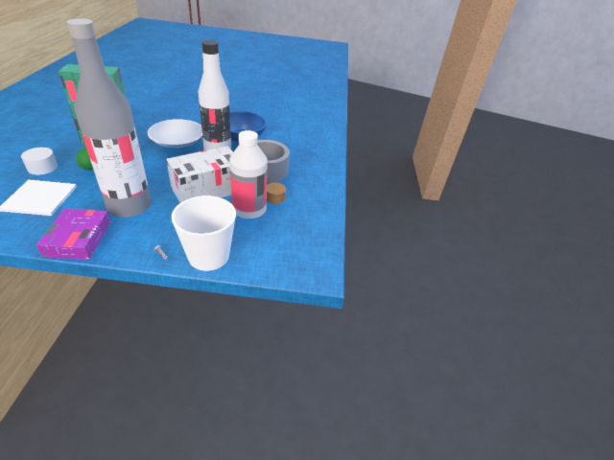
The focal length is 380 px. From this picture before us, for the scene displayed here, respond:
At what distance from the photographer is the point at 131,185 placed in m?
0.638

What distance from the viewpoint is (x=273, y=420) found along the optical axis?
1215 millimetres

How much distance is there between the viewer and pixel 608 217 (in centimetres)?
225.4

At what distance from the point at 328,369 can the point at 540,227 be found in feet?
4.985

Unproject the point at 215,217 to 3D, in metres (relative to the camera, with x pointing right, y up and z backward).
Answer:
(-0.146, 0.021, -0.611)

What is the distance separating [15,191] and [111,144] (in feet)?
0.883

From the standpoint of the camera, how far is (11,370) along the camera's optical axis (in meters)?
1.159

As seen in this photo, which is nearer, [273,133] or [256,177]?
[256,177]

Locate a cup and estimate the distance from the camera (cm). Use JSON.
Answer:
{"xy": [205, 221], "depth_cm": 61.5}

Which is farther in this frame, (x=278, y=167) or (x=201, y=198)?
(x=278, y=167)

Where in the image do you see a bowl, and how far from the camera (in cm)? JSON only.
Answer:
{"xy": [176, 133], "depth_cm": 90.1}

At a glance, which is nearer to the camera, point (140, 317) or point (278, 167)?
point (278, 167)

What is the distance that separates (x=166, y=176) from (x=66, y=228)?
0.734ft

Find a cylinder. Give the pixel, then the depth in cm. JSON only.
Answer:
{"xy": [39, 160], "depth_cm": 72.5}

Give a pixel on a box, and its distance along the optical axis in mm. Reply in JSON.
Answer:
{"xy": [200, 173], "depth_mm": 678}

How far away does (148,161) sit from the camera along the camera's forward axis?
31.84 inches

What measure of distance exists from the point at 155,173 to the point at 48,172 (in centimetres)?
20.0

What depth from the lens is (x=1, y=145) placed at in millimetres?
806

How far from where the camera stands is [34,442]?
110.9 centimetres

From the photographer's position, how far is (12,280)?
1.121 meters

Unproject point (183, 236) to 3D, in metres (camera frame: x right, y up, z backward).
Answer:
(-0.174, -0.009, -0.538)
